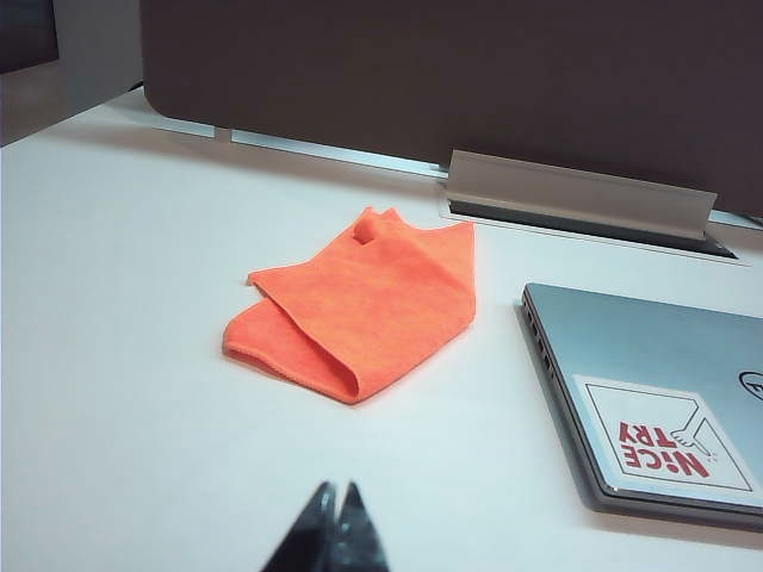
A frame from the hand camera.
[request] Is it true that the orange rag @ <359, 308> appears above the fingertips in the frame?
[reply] Yes.
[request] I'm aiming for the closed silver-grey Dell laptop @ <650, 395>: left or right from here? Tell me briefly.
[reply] The closed silver-grey Dell laptop @ <650, 395>? right.
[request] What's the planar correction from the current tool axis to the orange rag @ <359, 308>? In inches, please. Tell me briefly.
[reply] The gripper should go 0.8 inches left and 5.6 inches down.
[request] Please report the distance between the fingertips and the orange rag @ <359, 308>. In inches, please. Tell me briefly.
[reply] 13.1 inches in a straight line.
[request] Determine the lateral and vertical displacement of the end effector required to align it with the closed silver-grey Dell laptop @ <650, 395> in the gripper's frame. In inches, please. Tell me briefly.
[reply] It's 7.1 inches right and 6.3 inches down.
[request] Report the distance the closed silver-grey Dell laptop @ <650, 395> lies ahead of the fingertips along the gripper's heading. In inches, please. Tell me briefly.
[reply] 8.7 inches from the fingertips.
